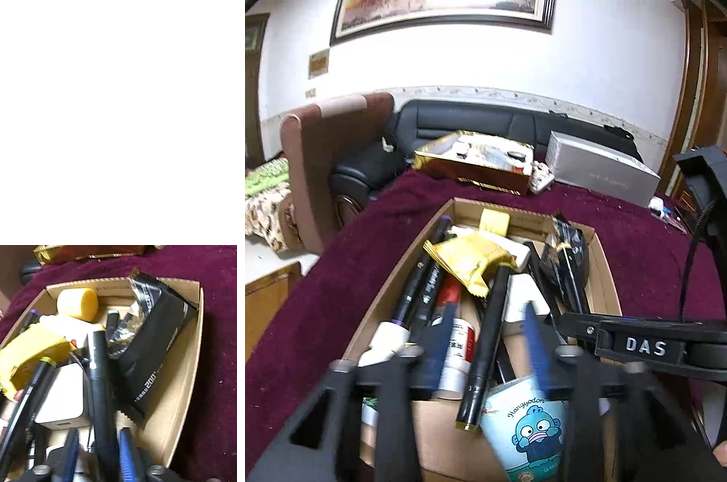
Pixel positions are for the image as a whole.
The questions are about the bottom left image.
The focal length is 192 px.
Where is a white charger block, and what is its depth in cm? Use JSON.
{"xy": [64, 396], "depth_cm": 15.2}
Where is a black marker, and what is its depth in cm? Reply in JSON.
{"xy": [101, 399], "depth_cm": 12.1}
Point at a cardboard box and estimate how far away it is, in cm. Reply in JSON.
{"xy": [182, 374], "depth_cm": 15.3}
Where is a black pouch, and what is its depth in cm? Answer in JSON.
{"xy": [151, 343], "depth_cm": 13.3}
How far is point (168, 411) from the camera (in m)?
0.143
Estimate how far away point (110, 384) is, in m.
0.123
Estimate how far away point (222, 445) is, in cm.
11.7
